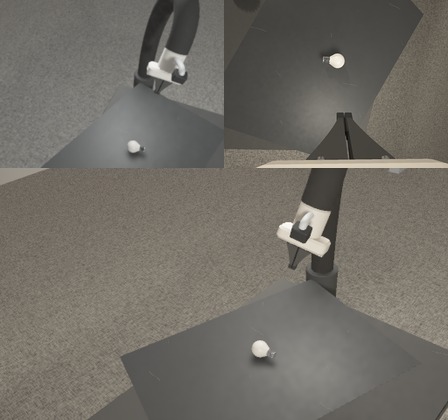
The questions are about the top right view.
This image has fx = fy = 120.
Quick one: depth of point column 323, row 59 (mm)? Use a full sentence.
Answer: From the viewpoint of this photo, point column 323, row 59 is 294 millimetres away.
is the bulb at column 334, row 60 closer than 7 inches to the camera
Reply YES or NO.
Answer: NO.
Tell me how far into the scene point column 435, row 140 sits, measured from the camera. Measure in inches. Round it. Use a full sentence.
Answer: In camera coordinates, point column 435, row 140 has a depth of 73 inches.
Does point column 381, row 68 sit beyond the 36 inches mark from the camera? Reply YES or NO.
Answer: NO.
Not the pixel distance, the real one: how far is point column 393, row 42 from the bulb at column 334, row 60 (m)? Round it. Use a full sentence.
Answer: The distance from point column 393, row 42 to the bulb at column 334, row 60 is 0.21 metres.
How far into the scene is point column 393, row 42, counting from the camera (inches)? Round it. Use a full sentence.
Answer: From where the picture was taken, point column 393, row 42 is about 14 inches away.
